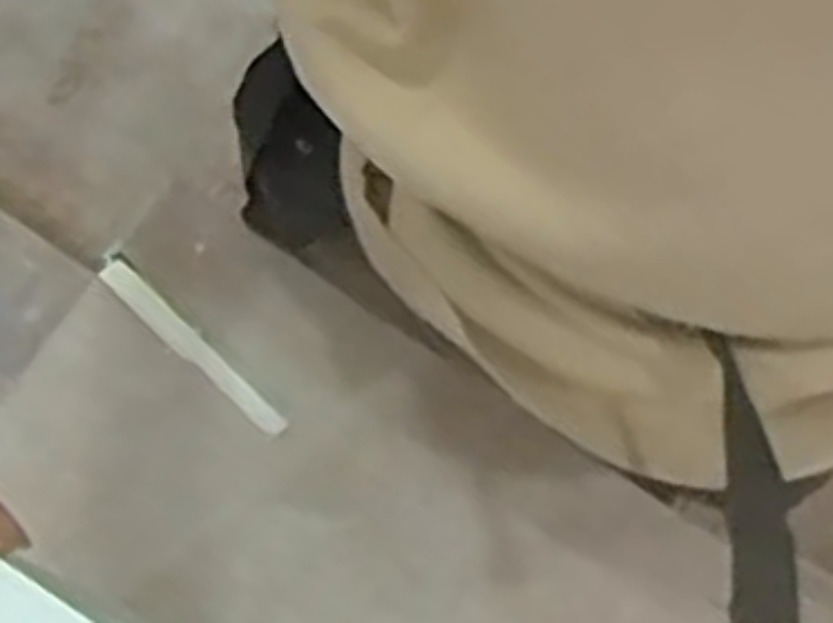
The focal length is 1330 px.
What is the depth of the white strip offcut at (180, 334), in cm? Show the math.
Endpoints: (105, 263), (280, 434)
Actual size ≈ 13.3 cm
Apparent size = sqrt((280 - 105)^2 + (434 - 263)^2) = 245 px
Depth = focal length * actual size / apparent size = 1330 * 13.3 / 245 = 72.2 cm
